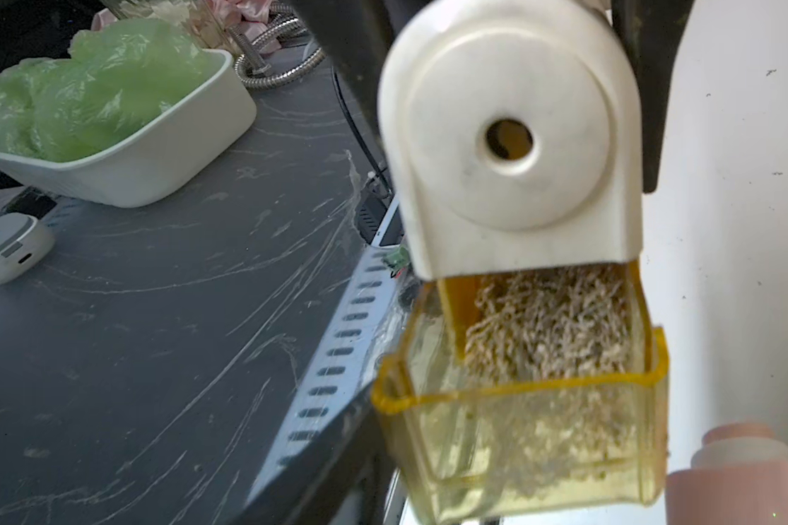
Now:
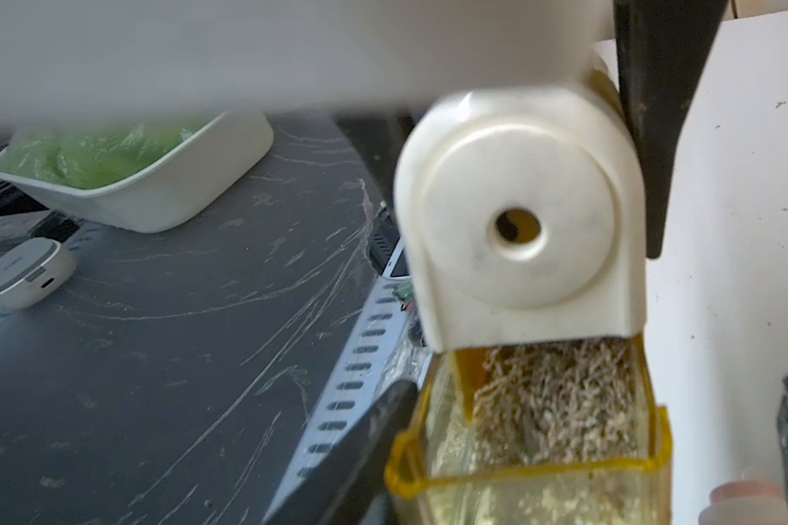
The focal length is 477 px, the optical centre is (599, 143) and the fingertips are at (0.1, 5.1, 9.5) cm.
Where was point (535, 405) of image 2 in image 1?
[529, 339]
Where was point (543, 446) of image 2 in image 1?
[536, 377]
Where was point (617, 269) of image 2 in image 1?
[612, 188]
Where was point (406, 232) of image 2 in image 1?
[392, 152]
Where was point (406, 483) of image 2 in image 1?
[393, 401]
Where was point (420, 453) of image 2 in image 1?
[408, 373]
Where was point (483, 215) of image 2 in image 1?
[473, 125]
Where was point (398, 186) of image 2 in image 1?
[382, 98]
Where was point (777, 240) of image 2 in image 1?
[768, 203]
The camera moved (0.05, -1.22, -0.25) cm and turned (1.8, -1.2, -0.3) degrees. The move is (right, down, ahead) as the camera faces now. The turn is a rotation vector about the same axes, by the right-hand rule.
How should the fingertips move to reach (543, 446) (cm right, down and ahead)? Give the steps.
Match in image 1: (536, 377)
Lens distortion: small
Corrected for the turn = (536, 377) rotated by (-1.8, 1.2, 0.3) degrees = (544, 395)
Shift in y = 395 - 446 = -51 px
Pixels from centre = 395 - 143 = 252 px
Depth = (focal length · move down - pixels from centre · move ahead) / shift = (477 · (-1.22) - 252 · (-0.25)) / (-51) = (-581.94 - (-63)) / (-51) = -518.94 / (-51) = 10.2 cm
Right of the camera ≈ -1.2 cm
Down from the camera ≈ 6.1 cm
From the fingertips = (right, down, depth) - fingertips = (-1.2, 6.1, 10.2) - (0.1, 5.1, 9.5) = (-1.3, 1.0, 0.7) cm
Between the fingers? maybe
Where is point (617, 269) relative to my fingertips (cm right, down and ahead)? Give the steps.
Match in image 1: (612, 188)
Lens distortion: small, but non-square pixels can throw off triangulation
Depth by eye ≈ 8.6 cm
Right of the camera ≈ 0.3 cm
Down from the camera ≈ 2.1 cm
From the fingertips = (right, down, depth) - fingertips = (0.3, 2.1, 8.6) - (0.1, 5.1, 9.5) = (0.2, -3.0, -0.9) cm
Between the fingers? no
